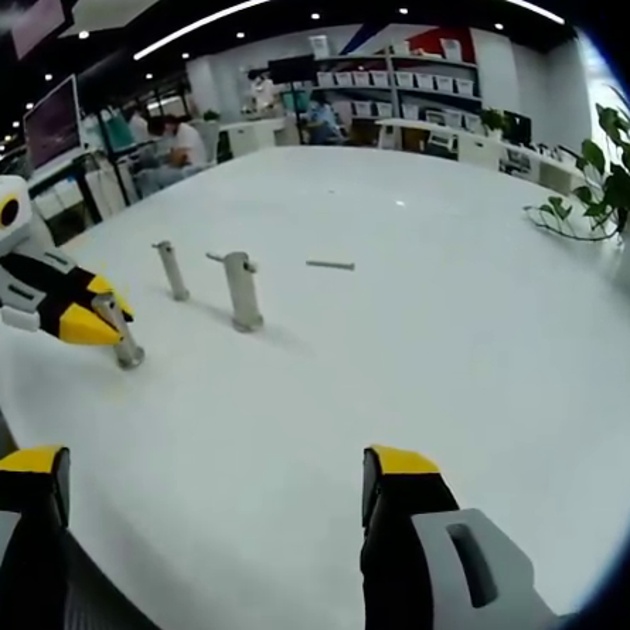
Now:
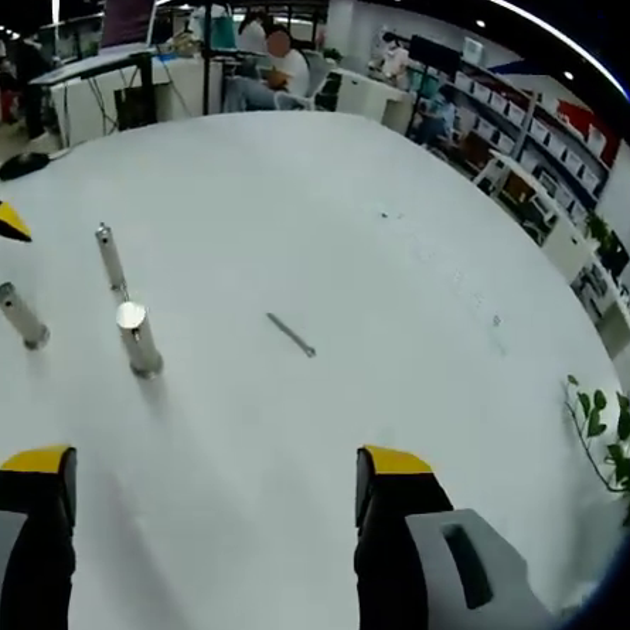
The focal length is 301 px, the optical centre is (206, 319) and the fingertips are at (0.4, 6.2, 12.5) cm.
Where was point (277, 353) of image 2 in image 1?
[330, 279]
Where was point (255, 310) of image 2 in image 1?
[296, 263]
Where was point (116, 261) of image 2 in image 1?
[177, 272]
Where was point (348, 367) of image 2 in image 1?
[380, 266]
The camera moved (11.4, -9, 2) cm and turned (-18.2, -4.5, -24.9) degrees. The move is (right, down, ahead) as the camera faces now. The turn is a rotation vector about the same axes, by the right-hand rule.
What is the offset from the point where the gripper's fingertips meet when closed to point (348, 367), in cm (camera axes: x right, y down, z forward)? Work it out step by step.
In image 1: (380, 266)
Lens distortion: large, but it mostly cancels out here
Corrected for the turn = (380, 266) rotated by (18.2, 4.5, 24.9) degrees = (456, 254)
Parallax in y = 254 - 367 = -113 px
Pixels from centre = 254 - 319 = -65 px
Depth = (focal length · move down - pixels from centre · move ahead) / parallax = (301 · (-9) - (-65) · 2) / (-113) = (-2709 - (-130)) / (-113) = -2579 / (-113) = 22.8 cm
Right of the camera ≈ 11.8 cm
Down from the camera ≈ 4.0 cm
From the fingertips = (right, down, depth) - fingertips = (11.8, 4.0, 22.8) - (0.4, 6.2, 12.5) = (11.4, -2.2, 10.3) cm
Between the fingers? no
